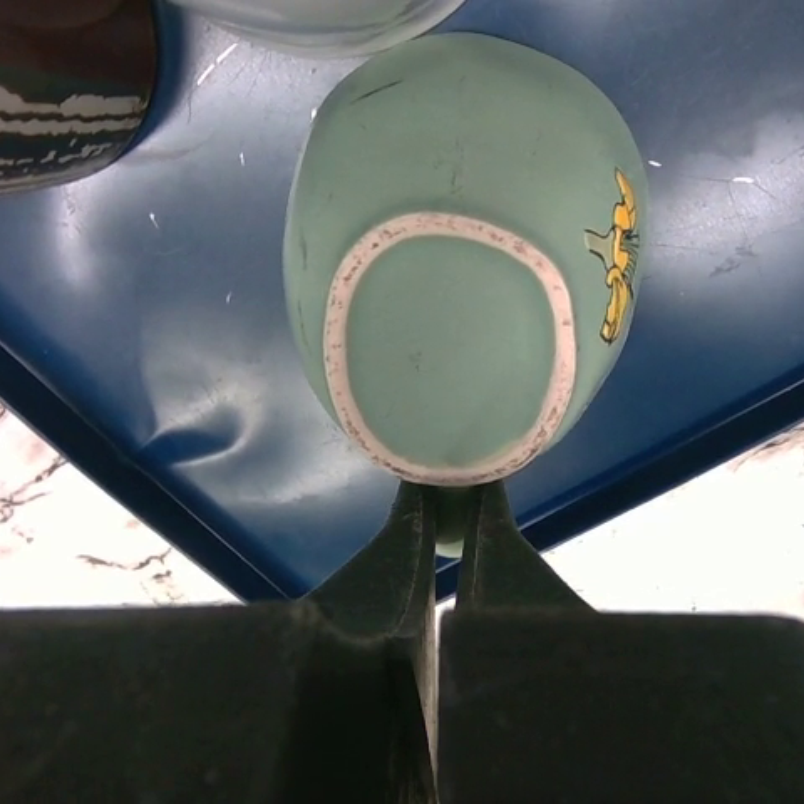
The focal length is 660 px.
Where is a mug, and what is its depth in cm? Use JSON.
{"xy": [466, 221], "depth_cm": 9.5}
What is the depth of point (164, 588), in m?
0.214
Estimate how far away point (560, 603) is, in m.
0.077
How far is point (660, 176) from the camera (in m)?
0.151
